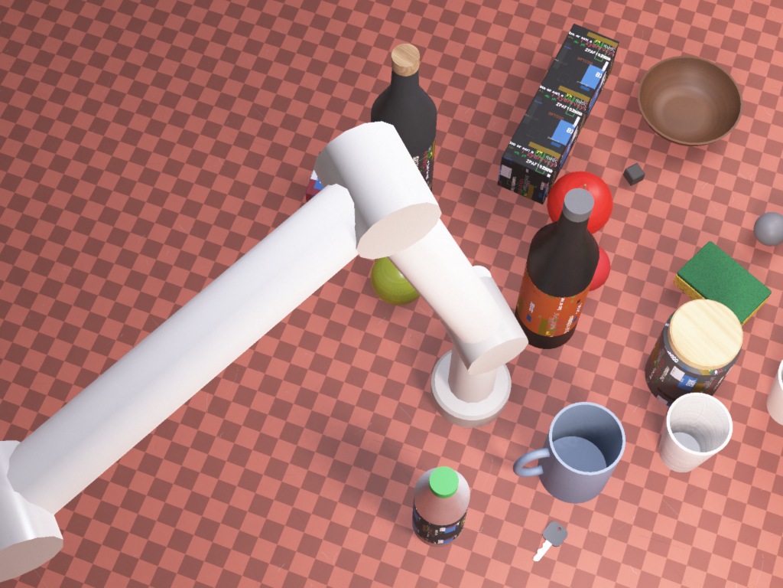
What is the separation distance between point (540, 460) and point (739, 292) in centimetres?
32.5

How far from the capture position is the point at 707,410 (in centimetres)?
144.6

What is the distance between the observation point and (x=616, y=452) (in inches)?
56.08

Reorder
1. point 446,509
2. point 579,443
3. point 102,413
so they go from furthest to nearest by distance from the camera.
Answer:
point 579,443 > point 446,509 > point 102,413

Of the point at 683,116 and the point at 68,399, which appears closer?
the point at 68,399

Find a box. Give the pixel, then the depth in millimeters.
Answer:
(557, 113), 1610 millimeters

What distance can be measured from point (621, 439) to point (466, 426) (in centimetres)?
19.3

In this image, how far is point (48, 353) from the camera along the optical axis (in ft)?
5.083

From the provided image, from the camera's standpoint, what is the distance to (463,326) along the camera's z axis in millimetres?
1254

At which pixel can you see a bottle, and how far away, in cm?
[558, 274], 137.9 cm

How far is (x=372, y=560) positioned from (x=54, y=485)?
0.609m

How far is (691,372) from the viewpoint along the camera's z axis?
1.416 m

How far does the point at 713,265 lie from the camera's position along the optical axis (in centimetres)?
157.0

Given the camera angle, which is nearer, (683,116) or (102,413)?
(102,413)

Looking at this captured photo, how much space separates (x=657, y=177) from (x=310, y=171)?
0.446m

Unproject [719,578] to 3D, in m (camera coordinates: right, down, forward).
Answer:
(0.366, 0.318, 1.441)

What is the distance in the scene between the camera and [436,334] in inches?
61.50

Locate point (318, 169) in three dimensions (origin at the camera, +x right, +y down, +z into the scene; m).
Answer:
(-0.056, -0.095, 0.981)

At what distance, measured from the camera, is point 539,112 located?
5.285 ft
